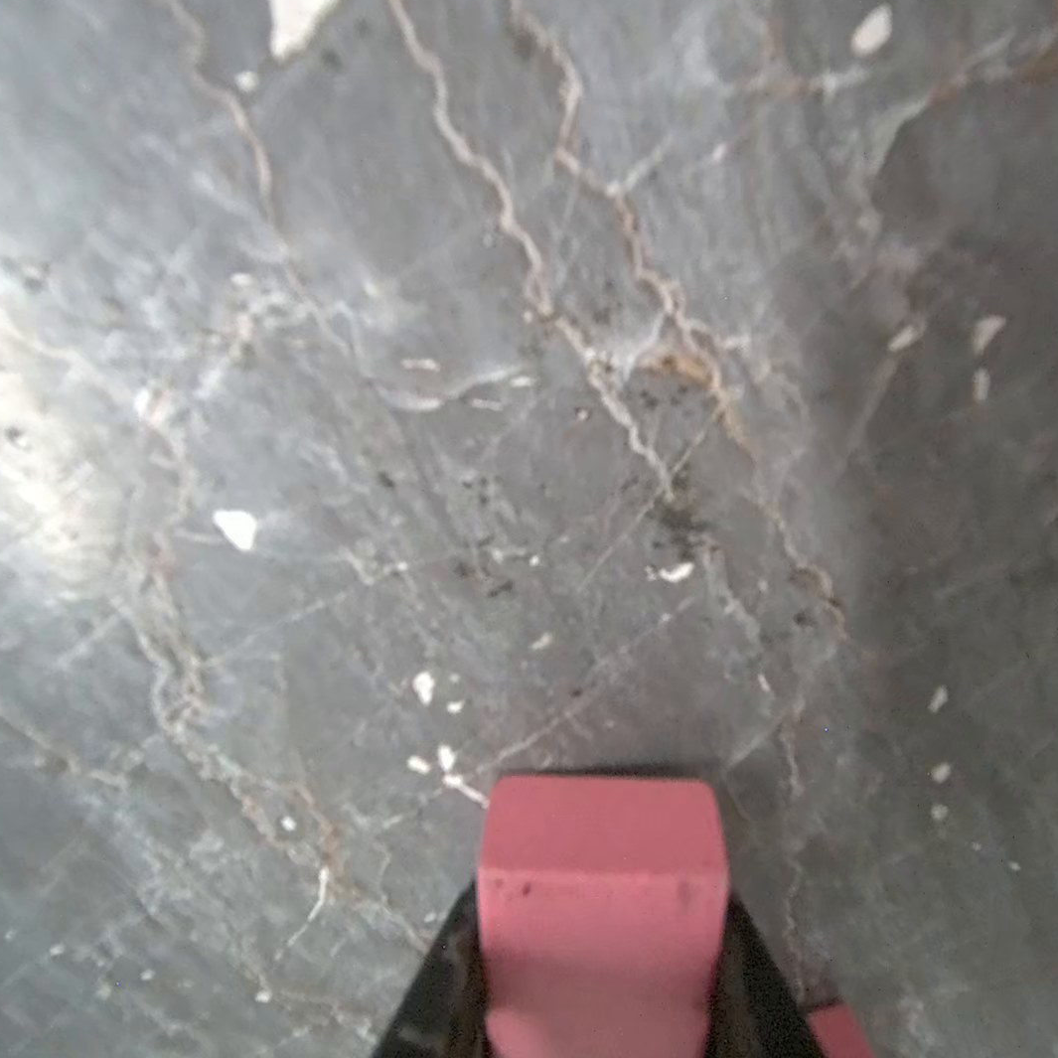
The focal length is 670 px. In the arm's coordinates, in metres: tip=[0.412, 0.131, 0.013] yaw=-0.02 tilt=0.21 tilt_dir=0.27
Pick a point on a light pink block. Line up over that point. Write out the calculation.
Light pink block: pixel (597, 925)
Going straight down, the gripper lands at: (608, 923)
Offset right in the image ≈ -0.004 m
Offset up in the image ≈ 0.016 m
Image right, in the arm's axes = (cos(yaw), sin(yaw)) = (cos(-0.02), sin(-0.02)) = (1.000, -0.020)
Image up, in the arm's axes = (-sin(yaw), cos(yaw)) = (0.020, 1.000)
Move = offset right × image right + offset up × image up = -0.004 × (1.000, -0.020) + 0.016 × (0.020, 1.000) = (-0.004, 0.016) m
Goal = tip + move = (0.412, 0.131) + (-0.004, 0.016) = (0.408, 0.147) m
Length of the move = √((-0.004)² + 0.016²) = 0.016 m
Already lined up (within 0.02 m)? 0.016 < 0.02, so yes
